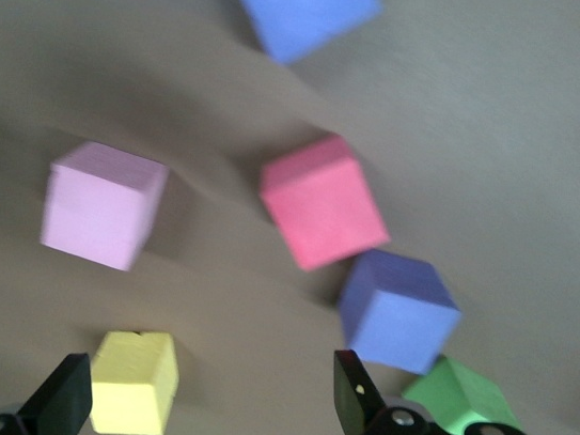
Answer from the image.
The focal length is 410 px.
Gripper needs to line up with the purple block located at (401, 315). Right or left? right
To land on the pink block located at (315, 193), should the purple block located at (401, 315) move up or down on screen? up
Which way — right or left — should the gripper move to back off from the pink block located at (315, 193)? left
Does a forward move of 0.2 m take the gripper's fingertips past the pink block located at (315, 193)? yes
